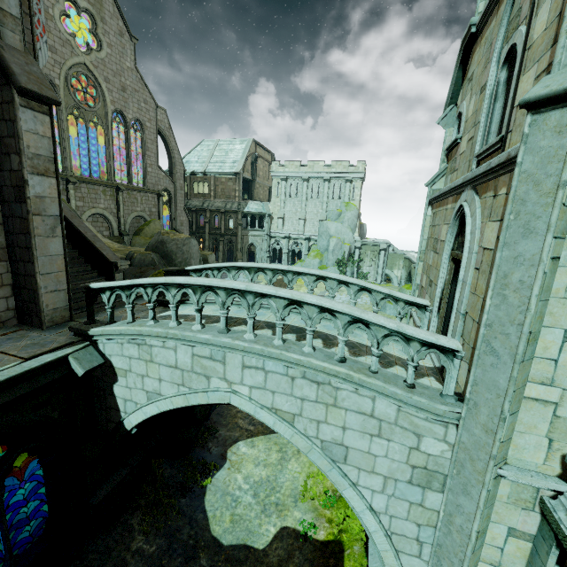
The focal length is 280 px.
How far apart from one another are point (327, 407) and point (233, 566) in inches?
249

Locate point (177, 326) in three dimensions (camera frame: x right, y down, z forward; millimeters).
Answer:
(-2559, 1038, 6852)

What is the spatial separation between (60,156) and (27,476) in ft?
82.9

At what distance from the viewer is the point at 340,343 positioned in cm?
571

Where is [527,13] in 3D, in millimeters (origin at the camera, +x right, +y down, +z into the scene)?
(4685, -5178, 5441)

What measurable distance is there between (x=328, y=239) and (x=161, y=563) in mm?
37395

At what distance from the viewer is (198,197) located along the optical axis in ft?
149

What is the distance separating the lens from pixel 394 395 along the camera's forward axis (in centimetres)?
523

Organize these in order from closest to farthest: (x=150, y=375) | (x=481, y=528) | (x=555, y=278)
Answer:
(x=555, y=278)
(x=481, y=528)
(x=150, y=375)

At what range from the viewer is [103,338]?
7320mm

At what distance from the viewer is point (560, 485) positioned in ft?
14.5

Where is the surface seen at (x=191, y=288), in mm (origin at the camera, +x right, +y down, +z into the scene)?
(-2134, 113, 6598)

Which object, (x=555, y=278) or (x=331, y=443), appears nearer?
(x=555, y=278)

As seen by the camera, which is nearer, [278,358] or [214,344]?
[278,358]

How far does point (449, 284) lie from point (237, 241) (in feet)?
124

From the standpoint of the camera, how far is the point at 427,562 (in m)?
5.83

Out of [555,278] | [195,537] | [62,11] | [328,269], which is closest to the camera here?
[555,278]

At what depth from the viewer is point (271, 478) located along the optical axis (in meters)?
10.7

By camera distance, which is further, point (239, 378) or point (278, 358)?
point (239, 378)

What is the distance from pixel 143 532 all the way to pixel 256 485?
377 cm

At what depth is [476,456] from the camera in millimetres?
4602

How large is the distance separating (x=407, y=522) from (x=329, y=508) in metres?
4.42

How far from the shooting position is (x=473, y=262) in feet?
18.6
